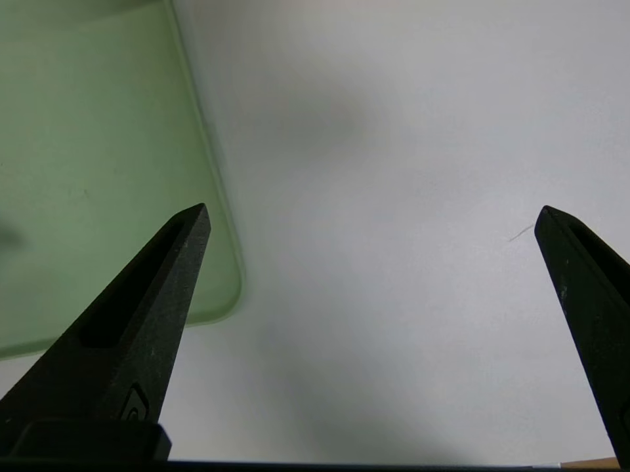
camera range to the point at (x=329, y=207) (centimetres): 30.6
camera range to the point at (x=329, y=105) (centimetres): 29.2
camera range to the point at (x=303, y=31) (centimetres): 28.5
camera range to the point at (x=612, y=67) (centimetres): 26.1
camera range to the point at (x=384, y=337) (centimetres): 32.0
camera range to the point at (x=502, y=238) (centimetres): 29.2
